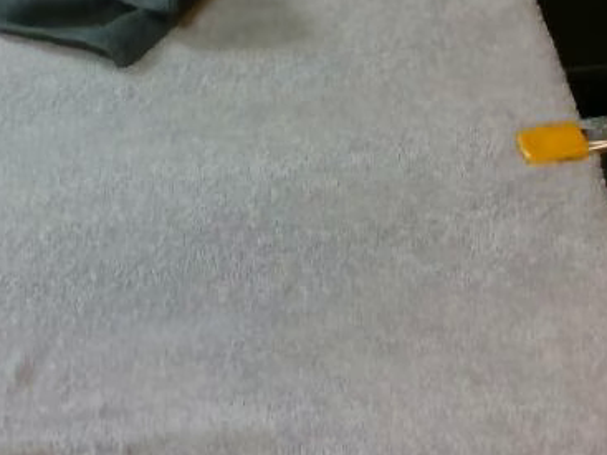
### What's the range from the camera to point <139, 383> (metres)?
0.48 m

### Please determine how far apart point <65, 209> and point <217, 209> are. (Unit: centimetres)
9 cm

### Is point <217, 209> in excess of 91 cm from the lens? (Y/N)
N

